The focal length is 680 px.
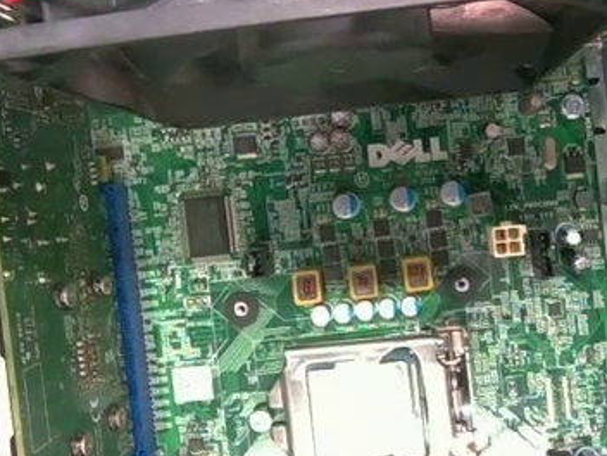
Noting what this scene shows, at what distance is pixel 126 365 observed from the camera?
23.1 centimetres

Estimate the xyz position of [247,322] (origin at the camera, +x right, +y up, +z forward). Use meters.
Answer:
(-0.018, -0.032, 0.237)

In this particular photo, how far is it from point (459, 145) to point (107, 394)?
13.5 cm

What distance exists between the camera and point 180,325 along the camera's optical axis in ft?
0.79

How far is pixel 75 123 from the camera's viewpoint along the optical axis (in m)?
0.21

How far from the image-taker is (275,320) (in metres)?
0.24

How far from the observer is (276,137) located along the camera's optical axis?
0.23 m

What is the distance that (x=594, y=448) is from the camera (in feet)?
0.73

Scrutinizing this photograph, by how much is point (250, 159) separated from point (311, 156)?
0.02 meters

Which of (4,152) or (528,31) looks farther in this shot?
(4,152)

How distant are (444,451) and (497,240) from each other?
73mm

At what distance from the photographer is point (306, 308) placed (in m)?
0.23

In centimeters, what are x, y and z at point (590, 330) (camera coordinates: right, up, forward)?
(9.7, -3.5, 22.2)

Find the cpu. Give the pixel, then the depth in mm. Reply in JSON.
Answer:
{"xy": [366, 406], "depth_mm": 227}

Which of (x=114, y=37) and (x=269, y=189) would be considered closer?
(x=114, y=37)

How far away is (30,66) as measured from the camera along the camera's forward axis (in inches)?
3.92

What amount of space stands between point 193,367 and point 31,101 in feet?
0.33

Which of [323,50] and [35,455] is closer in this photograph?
[323,50]
